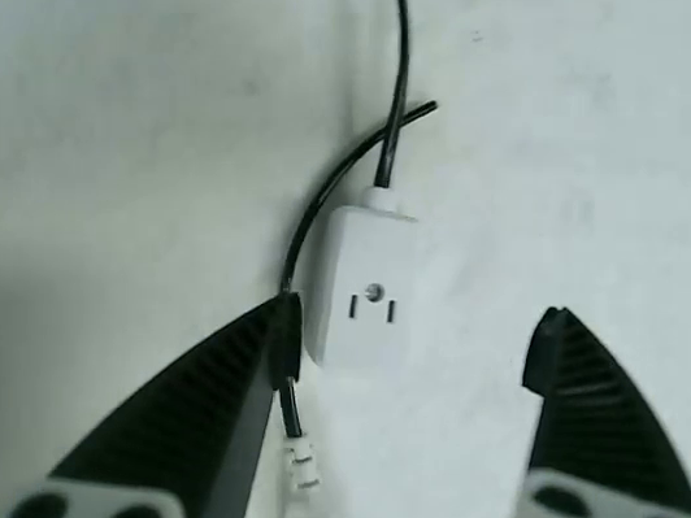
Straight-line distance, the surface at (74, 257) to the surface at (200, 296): 4 cm.
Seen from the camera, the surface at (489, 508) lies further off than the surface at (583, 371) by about 11 cm.
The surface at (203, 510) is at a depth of 8 cm.
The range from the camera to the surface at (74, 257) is 18 cm.
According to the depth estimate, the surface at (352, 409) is 20 cm from the camera.
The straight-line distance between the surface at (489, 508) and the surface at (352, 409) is 6 cm.
